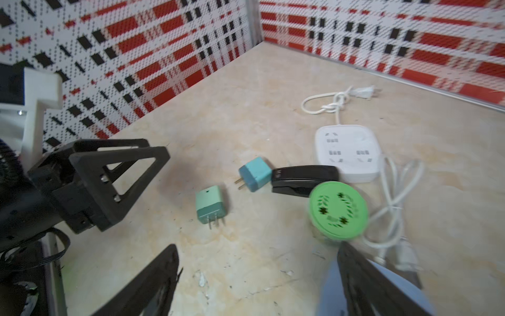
Q: Moving the pale blue socket cube near x=256, y=174 toward the green-lidded tin near x=338, y=211: is that a move to the left or to the right in this view?
a: right b: left
A: a
Q: Does moving the gripper forward 40 millimetres result in the fingertips stopping short of the green-lidded tin near x=338, y=211?
a: No b: Yes
A: b
